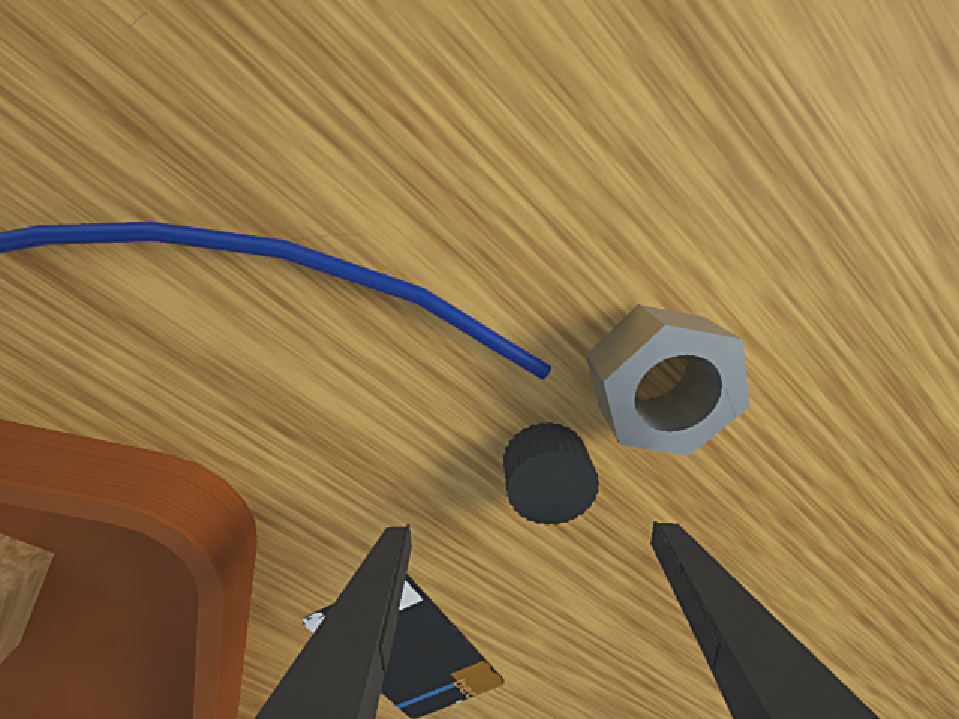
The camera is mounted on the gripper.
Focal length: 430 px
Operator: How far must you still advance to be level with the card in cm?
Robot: 3.3 cm.
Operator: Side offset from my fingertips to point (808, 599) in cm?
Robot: Right 12.8 cm.
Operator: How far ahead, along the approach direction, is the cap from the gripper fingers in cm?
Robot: 1.4 cm.
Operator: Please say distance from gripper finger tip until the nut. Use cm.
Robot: 6.3 cm.
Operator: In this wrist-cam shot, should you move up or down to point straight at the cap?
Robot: Up.
